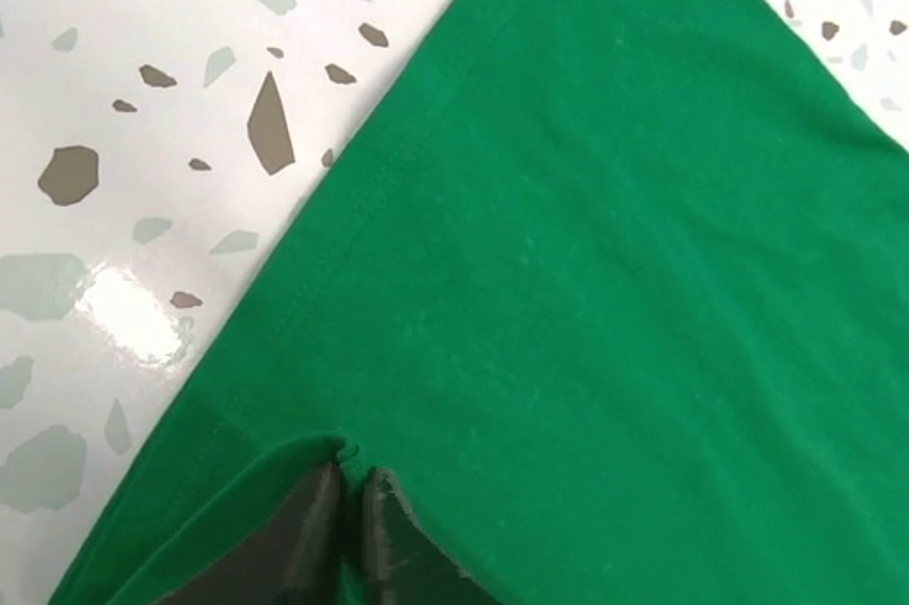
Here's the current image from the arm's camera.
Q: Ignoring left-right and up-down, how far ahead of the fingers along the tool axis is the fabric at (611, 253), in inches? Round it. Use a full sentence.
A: Depth-wise, along the approach, the fabric at (611, 253) lies in front of the fingers by 5in.
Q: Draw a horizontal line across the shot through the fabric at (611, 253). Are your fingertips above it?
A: No.
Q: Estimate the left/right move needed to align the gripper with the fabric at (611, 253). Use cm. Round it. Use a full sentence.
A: To line the gripper up with the fabric at (611, 253), it needs to move 9cm to the right.
